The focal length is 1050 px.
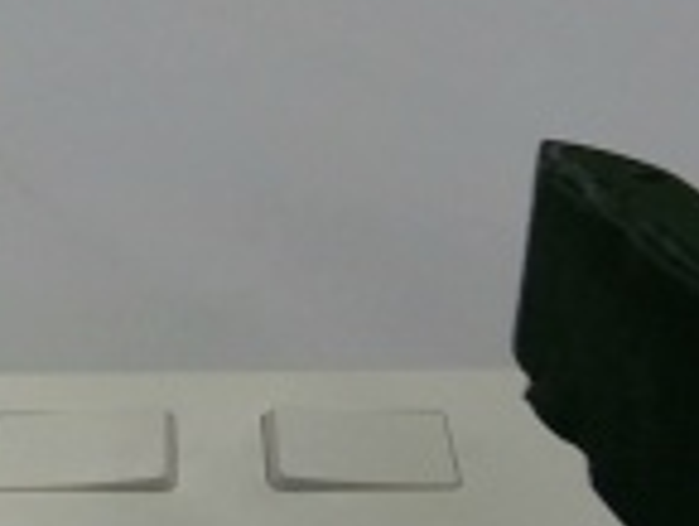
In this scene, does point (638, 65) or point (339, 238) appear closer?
point (339, 238)

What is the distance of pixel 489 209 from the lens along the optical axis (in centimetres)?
24.7

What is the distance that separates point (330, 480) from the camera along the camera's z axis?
0.168m

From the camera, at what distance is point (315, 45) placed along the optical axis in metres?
0.281

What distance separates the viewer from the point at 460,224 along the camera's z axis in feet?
0.799

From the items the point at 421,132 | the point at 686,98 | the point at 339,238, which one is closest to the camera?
the point at 339,238

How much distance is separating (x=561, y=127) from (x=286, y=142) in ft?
0.221

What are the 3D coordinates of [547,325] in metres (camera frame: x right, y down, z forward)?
(0.019, 0.006, 0.111)

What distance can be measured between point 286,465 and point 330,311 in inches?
2.30

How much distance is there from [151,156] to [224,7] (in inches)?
2.54

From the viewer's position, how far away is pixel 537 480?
6.87 inches

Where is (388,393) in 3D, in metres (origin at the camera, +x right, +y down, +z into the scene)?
(0.005, 0.021, 0.181)

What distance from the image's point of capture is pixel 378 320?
222mm

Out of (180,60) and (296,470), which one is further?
(180,60)

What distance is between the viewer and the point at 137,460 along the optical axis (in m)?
0.165

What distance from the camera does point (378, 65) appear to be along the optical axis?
0.912 feet

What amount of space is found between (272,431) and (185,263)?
64mm

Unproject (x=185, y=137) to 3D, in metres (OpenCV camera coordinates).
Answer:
(-0.040, -0.030, 0.251)

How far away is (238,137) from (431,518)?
116mm

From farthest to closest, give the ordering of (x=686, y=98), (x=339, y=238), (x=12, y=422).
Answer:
(x=686, y=98) → (x=339, y=238) → (x=12, y=422)

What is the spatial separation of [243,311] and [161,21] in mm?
103

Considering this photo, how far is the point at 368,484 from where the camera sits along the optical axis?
169 millimetres

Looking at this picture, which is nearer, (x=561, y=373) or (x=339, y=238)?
(x=561, y=373)
